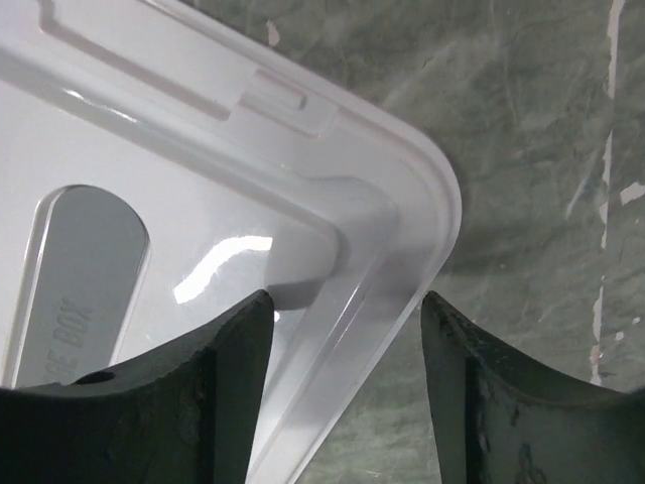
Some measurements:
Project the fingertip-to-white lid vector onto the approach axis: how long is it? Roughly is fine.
22 mm
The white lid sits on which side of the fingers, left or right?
left
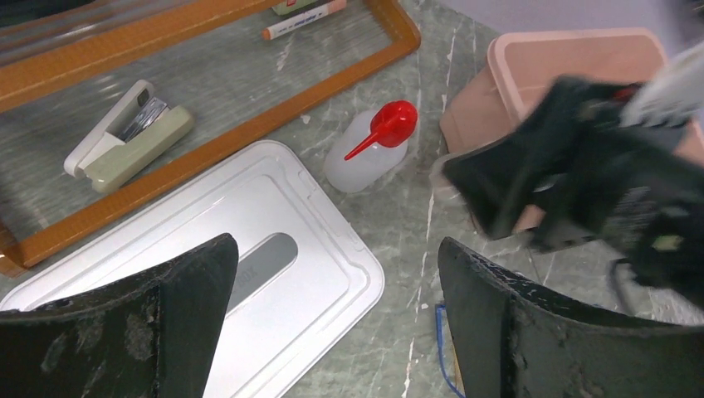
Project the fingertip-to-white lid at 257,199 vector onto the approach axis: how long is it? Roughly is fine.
151 mm
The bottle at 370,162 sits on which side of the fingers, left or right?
right
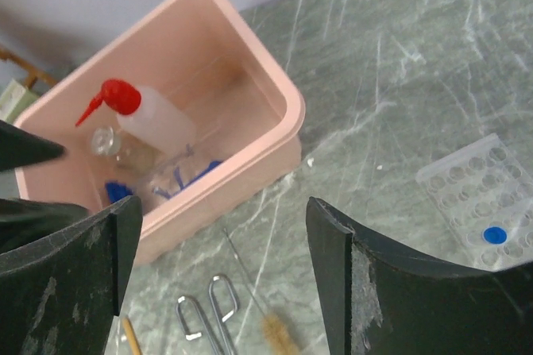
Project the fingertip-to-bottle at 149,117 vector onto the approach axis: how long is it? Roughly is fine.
208 mm
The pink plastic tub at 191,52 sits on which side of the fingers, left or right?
left
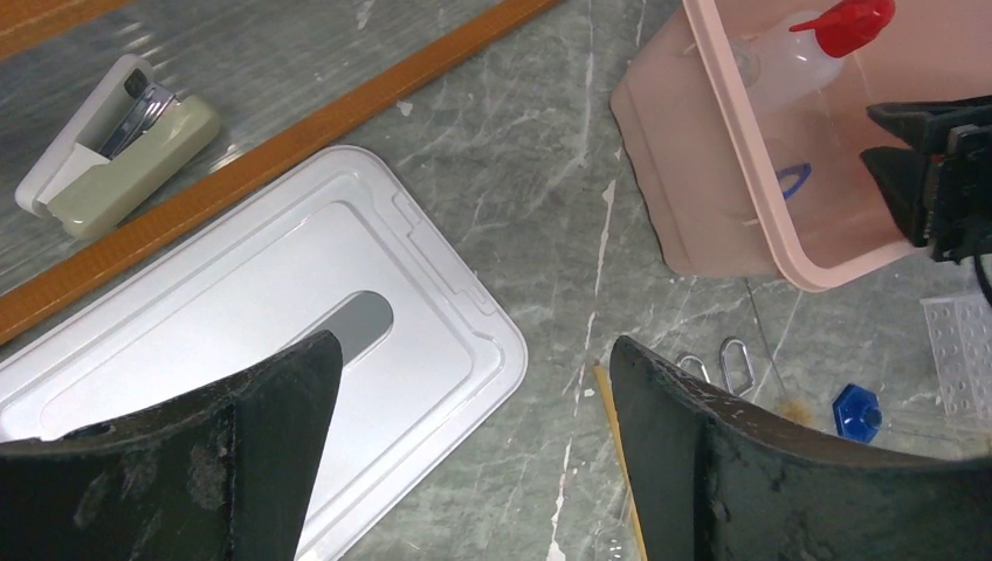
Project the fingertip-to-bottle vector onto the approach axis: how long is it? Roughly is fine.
279 mm
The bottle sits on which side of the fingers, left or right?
right
